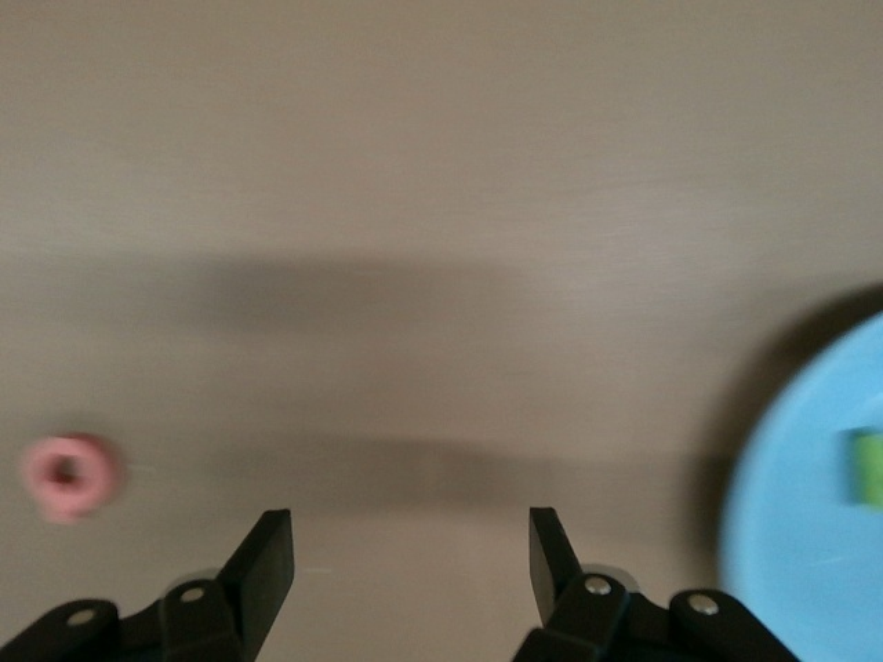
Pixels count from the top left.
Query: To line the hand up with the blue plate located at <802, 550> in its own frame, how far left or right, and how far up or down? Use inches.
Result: 6.1 inches right, 1.3 inches down
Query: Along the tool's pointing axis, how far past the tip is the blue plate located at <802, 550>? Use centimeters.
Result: about 4.5 centimeters
